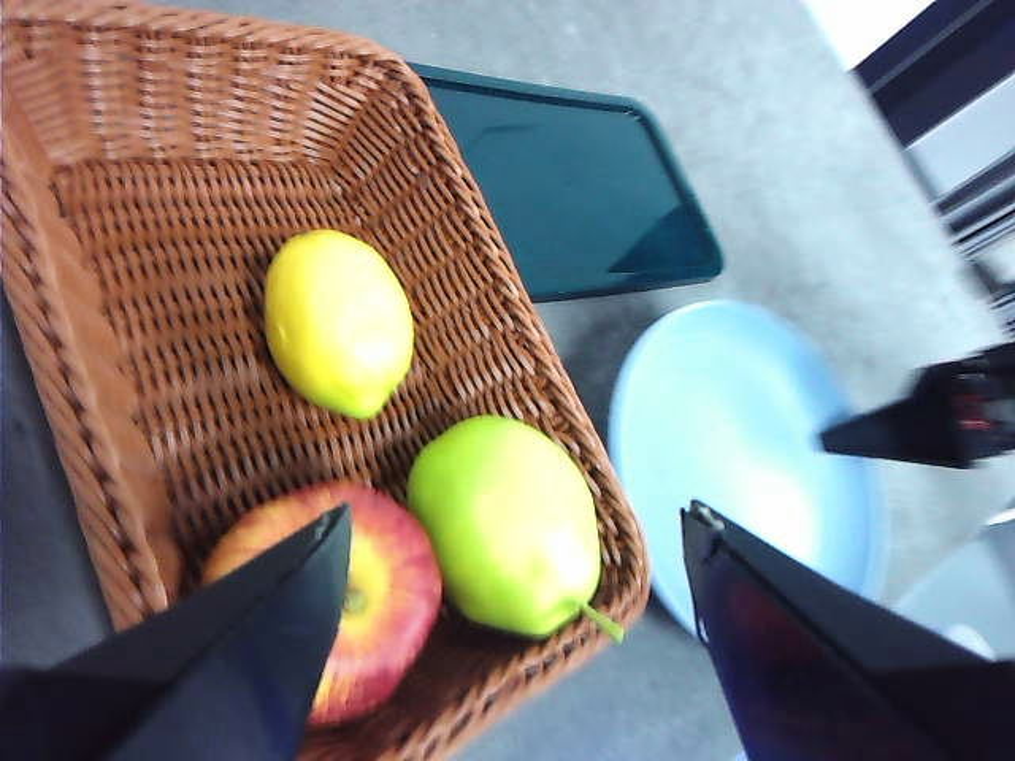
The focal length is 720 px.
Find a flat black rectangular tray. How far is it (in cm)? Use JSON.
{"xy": [579, 191], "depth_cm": 49.8}
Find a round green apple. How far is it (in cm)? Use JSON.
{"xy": [508, 525], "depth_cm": 25.5}
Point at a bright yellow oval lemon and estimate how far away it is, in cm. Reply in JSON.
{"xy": [337, 322], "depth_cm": 27.3}
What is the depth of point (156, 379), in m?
0.278
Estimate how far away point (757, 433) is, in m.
0.499
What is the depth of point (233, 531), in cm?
22.0
